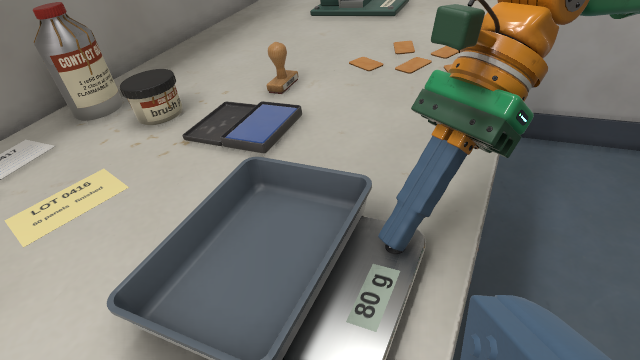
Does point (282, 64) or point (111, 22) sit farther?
point (111, 22)

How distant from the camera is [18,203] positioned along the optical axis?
525 mm

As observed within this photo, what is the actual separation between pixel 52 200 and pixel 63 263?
134mm

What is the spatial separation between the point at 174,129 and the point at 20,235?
9.70 inches

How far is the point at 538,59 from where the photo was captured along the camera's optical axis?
0.982 feet

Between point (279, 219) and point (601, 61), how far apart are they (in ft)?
5.271

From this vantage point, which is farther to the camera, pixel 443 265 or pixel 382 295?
pixel 443 265

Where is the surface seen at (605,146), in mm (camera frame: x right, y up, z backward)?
(1158, 136, -1666)

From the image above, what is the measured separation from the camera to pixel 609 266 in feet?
3.992

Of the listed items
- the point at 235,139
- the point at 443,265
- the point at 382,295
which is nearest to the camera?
the point at 382,295

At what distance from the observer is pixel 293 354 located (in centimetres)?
29.3

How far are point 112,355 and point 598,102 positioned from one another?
1827mm

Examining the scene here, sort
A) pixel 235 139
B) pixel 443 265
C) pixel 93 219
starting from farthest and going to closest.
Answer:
pixel 235 139 > pixel 93 219 > pixel 443 265

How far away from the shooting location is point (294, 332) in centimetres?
29.3

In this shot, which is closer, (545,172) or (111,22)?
(111,22)

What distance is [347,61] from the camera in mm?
764

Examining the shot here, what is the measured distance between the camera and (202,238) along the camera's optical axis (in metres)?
0.388

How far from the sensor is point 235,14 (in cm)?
114.0

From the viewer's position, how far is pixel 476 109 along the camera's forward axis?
313 millimetres

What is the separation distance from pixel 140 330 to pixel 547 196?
4.915 ft

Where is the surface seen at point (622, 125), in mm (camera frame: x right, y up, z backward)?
(1172, 211, -1593)

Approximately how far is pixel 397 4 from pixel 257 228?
77.0cm

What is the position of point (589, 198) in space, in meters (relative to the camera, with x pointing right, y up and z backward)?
(0.951, -0.065, -1.449)
